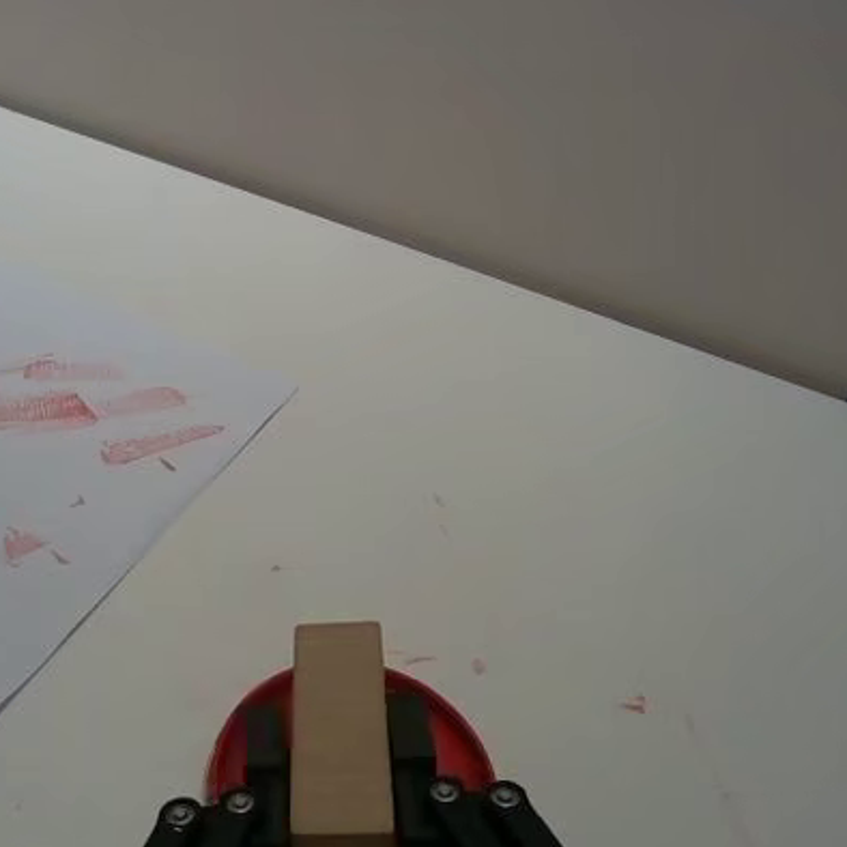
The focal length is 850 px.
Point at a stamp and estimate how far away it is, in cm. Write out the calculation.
Pixel: (340, 755)
Opposite edges: (290, 760), (387, 756)
Size in the image = √((387 − 290)² + (760 − 756)²) = 97 px
Physical size ≈ 1.7 cm
Depth = focal length × physical size / size in the image = 850 × 1.7 / 97 = 14.9 cm
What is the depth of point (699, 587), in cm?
27.1
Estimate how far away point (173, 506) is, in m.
0.257
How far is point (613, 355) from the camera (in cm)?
36.6
